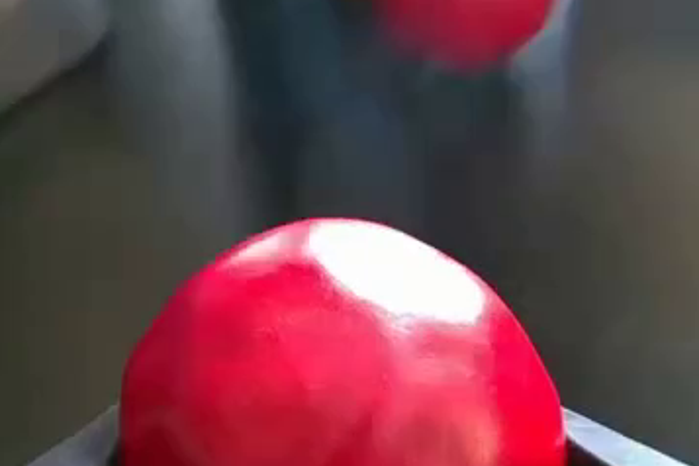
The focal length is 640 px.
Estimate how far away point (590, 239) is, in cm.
20.3
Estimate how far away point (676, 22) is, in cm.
26.5
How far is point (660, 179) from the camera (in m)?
0.215
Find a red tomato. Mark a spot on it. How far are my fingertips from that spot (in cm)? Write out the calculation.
Where the fingertips would meet: pixel (350, 429), depth ≈ 10.9 cm
Red tomato: pixel (345, 435), depth ≈ 6.8 cm
Ahead = object depth - fingertip depth = 6.8 - 10.9 = -4.1 cm
Right of the fingertips ≈ -0.4 cm
Down from the fingertips ≈ -0.6 cm
Straight-line distance = sqrt(ahead^2 + right^2 + down^2) = sqrt((-4.1)^2 + (-0.4)^2 + (-0.6)^2) = 4.2 cm
